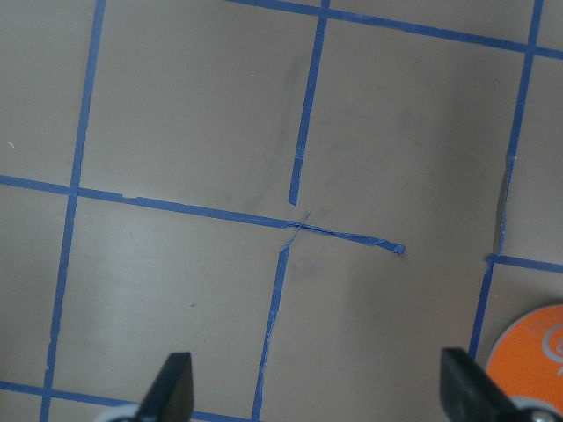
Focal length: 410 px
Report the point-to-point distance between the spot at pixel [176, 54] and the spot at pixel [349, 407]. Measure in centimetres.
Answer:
Around 44.8 centimetres
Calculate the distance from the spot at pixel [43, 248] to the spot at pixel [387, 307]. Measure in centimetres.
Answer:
Around 39.7 centimetres
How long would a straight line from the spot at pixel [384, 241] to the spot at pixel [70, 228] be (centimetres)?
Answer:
Around 35.5 centimetres
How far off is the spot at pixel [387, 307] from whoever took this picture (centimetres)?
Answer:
Around 47.0 centimetres
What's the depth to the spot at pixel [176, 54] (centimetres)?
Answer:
Around 44.9 centimetres
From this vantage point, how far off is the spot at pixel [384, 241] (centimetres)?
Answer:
Around 46.5 centimetres
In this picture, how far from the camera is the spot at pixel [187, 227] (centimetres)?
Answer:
Around 46.1 centimetres
